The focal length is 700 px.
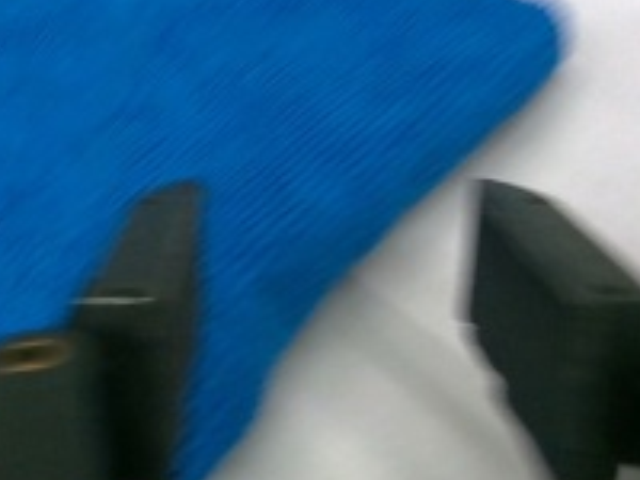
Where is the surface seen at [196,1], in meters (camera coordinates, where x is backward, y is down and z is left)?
(-0.183, -0.065, 0.033)

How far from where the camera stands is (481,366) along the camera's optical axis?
13.8 centimetres

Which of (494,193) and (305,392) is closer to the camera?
(494,193)

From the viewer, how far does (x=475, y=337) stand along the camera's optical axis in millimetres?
98

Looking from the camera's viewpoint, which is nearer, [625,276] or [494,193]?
[625,276]

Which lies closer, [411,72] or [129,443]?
[129,443]

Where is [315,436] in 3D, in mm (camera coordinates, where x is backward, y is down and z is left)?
(-136, 37, 1)

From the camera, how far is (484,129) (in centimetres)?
15.9

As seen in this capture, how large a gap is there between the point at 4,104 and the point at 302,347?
4.03 inches

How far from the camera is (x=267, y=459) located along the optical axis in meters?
0.135

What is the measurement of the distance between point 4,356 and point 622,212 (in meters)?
0.125

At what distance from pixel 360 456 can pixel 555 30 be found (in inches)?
4.17

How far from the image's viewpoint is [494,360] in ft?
0.303

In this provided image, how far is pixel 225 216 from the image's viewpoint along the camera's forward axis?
0.483 feet

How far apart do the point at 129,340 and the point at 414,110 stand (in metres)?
0.104

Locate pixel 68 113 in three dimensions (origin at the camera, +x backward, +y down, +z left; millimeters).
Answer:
(-171, -32, 64)

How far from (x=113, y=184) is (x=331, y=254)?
0.054 meters

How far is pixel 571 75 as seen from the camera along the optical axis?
166mm

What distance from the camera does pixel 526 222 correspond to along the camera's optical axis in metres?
0.088

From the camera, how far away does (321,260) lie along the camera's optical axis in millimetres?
146

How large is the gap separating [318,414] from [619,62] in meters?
0.107

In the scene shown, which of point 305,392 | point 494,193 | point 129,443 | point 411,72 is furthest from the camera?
point 411,72

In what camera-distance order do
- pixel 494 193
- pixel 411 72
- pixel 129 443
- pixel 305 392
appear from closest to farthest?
pixel 129 443, pixel 494 193, pixel 305 392, pixel 411 72
